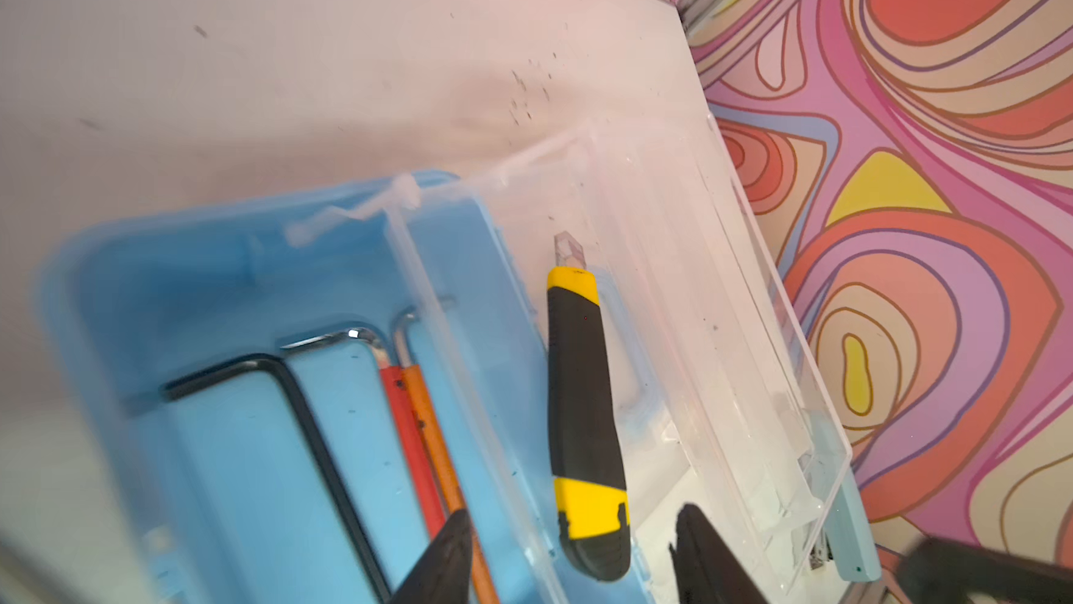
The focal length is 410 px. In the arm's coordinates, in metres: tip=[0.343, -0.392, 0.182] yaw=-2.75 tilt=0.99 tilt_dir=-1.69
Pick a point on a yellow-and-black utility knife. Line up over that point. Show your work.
Yellow-and-black utility knife: at (581, 425)
Spot straight below the gripper: (383, 496)
Gap right in the picture ≈ 0.064 m
Gap up in the picture ≈ 0.031 m
Picture right, in the arm's axes = (cos(yaw), sin(yaw)) = (cos(-2.75), sin(-2.75)) = (-0.924, -0.382)
Picture up, in the arm's axes = (-sin(yaw), cos(yaw)) = (0.382, -0.924)
Move = gap right · picture right + gap up · picture up = 0.064 · (-0.924, -0.382) + 0.031 · (0.382, -0.924) = (-0.047, -0.053) m
Goal = tip + move = (0.343, -0.392) + (-0.047, -0.053) = (0.296, -0.445) m
Length of the move = √((-0.047)² + (-0.053)²) = 0.071 m
Lined up before moving (within 0.02 m)? 0.071 ≥ 0.02, so no
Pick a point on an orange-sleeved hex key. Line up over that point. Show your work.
Orange-sleeved hex key: at (415, 382)
Spot straight below the gripper: (383, 496)
Gap right in the picture ≈ 0.006 m
Gap up in the picture ≈ 0.056 m
Picture right, in the arm's axes = (cos(yaw), sin(yaw)) = (cos(-2.75), sin(-2.75)) = (-0.924, -0.382)
Picture up, in the arm's axes = (-sin(yaw), cos(yaw)) = (0.382, -0.924)
Move = gap right · picture right + gap up · picture up = 0.006 · (-0.924, -0.382) + 0.056 · (0.382, -0.924) = (0.016, -0.054) m
Goal = tip + move = (0.343, -0.392) + (0.016, -0.054) = (0.359, -0.446) m
Length of the move = √(0.016² + (-0.054)²) = 0.056 m
Lined up before moving (within 0.02 m)? 0.056 ≥ 0.02, so no
